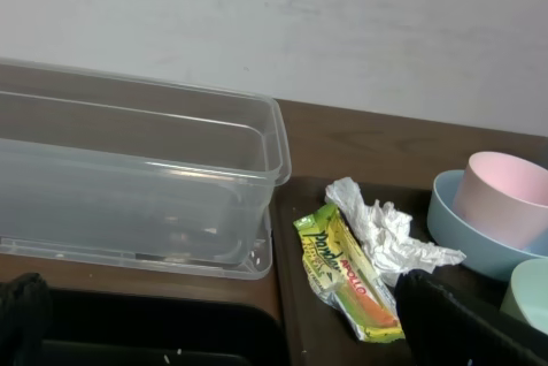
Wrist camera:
the white tissue distance from viewpoint (m): 0.315
end effector lateral offset to the black tray at <112, 329> (m; positive means right): -0.069
the black tray at <112, 329> above/below tool axis (wrist cam) (m; count up as positive): -0.129
gap fingertips the small light-blue bowl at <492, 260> (m): 0.319
